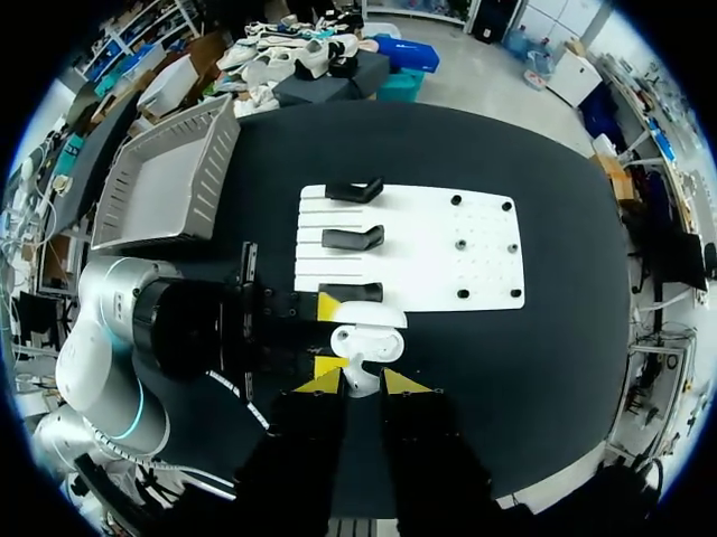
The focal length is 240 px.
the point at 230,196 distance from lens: 30 cm
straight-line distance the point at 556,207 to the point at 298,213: 41 cm
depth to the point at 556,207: 29 cm
